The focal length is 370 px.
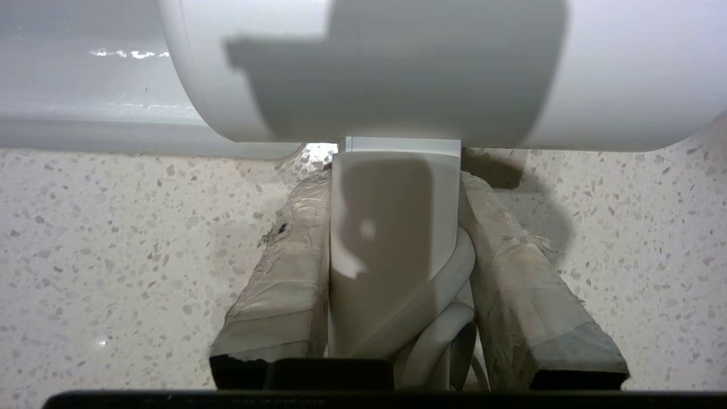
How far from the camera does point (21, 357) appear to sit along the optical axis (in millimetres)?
187

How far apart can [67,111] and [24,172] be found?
3.5cm

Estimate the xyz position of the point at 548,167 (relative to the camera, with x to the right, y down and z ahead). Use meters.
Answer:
(0.086, -0.018, 0.173)

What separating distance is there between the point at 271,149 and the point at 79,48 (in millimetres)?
103

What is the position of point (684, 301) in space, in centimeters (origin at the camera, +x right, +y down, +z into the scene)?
(16.2, 4.9, 18.7)

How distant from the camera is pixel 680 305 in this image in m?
0.188

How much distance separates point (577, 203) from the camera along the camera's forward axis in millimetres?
177

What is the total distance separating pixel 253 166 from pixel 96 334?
0.119 m

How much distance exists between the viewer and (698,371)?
0.194 metres

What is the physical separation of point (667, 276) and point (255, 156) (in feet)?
0.692

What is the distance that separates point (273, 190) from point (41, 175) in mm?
108

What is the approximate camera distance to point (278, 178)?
0.571 feet

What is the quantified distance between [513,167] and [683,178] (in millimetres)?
83

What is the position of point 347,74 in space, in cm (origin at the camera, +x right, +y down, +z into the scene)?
(-0.4, -3.0, 8.5)

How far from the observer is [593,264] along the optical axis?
0.599 feet

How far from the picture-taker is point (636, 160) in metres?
0.174

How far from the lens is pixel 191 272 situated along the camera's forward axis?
0.592ft

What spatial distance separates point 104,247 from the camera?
178mm
